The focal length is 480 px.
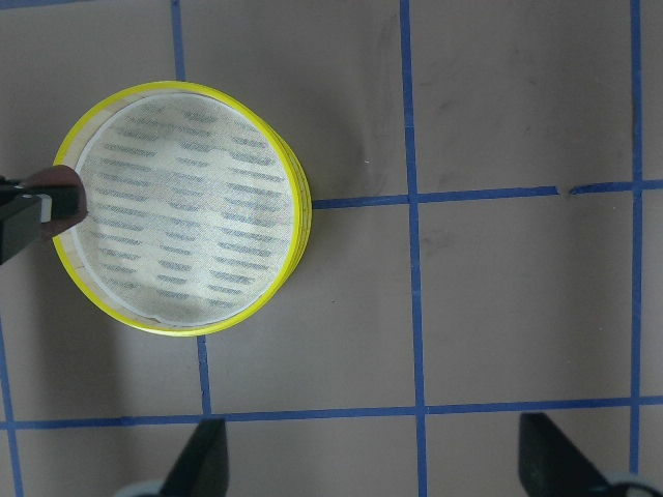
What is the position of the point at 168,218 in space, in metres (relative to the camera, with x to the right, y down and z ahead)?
(-0.156, -0.024, 0.440)

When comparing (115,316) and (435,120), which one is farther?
(435,120)

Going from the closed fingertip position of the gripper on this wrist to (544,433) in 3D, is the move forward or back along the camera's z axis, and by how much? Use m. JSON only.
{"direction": "back", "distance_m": 0.030}

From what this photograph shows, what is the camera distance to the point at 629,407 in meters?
0.530

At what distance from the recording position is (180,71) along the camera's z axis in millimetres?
511

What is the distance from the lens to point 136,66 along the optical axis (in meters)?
0.512

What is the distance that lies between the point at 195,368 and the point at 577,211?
1.492 ft

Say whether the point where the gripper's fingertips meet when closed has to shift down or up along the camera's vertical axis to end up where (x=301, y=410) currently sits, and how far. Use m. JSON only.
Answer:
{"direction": "down", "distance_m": 0.128}

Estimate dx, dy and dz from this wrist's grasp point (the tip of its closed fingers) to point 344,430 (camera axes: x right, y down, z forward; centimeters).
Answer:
(-0.3, 15.1, 38.6)

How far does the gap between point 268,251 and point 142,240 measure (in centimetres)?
11.8

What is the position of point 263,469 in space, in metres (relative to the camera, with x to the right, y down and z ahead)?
(-0.086, 0.260, 0.555)

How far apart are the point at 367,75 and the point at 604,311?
0.361 m

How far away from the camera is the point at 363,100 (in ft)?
1.661

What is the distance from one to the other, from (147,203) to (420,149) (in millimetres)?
279

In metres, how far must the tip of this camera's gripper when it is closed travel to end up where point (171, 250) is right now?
0.332

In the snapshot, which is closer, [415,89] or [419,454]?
[415,89]

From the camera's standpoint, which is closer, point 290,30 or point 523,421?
point 523,421

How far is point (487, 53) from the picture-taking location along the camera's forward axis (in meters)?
0.496

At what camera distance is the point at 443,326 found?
52.9cm

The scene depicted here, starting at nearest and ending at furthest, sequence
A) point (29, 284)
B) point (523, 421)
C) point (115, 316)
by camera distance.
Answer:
point (523, 421), point (115, 316), point (29, 284)

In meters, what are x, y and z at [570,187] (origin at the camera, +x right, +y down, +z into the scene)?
(0.247, -0.061, 0.507)

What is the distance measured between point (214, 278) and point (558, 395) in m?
0.395

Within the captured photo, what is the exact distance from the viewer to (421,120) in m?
0.506

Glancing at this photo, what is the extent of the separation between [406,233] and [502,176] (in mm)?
118

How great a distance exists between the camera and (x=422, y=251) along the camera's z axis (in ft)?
1.708

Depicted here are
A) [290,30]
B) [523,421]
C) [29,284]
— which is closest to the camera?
[523,421]

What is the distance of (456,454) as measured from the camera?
1.783ft
